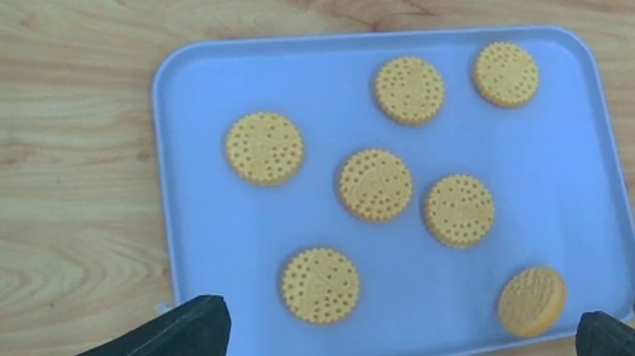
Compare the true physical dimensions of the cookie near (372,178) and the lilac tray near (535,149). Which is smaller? the cookie
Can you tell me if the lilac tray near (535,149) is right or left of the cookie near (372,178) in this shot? right
